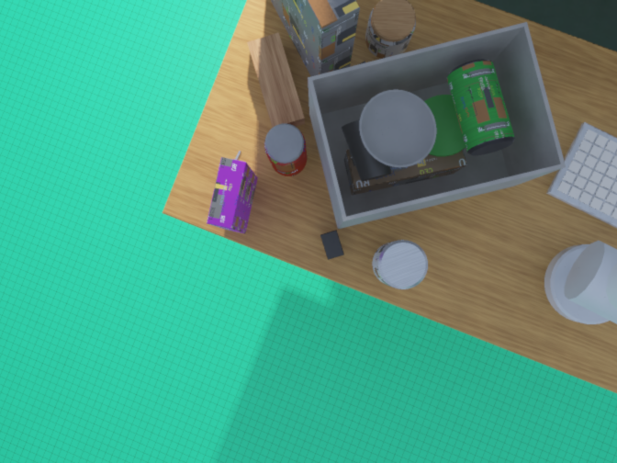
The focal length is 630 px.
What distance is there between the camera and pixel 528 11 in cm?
140.1

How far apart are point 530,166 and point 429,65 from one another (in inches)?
8.39

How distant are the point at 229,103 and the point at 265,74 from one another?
0.286 ft

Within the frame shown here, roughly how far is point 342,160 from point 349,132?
14.6cm

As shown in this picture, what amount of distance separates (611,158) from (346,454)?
1188mm

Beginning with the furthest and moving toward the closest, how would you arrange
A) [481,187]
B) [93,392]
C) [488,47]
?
[93,392] → [488,47] → [481,187]

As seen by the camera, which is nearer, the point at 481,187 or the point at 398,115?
the point at 481,187

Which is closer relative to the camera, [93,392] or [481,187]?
[481,187]

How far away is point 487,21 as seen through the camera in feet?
3.539

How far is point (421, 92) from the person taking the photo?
1072 millimetres

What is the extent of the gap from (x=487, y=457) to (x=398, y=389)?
318 millimetres

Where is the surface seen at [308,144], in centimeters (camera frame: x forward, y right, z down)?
(107.4, 0.0, -14.7)

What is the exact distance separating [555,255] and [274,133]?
0.506m

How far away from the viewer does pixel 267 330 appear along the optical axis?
1.886 m

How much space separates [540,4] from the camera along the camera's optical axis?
135.2 cm

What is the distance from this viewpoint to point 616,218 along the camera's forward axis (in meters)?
1.045

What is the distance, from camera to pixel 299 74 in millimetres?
1079

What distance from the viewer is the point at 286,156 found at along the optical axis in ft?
3.027

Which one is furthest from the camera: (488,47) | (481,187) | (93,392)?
(93,392)

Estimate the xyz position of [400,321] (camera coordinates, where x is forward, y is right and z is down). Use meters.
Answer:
(1.882, 0.272, 0.267)

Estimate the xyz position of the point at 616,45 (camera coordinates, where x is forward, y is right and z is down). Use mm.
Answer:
(1405, 669, -404)

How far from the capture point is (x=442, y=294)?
3.477ft
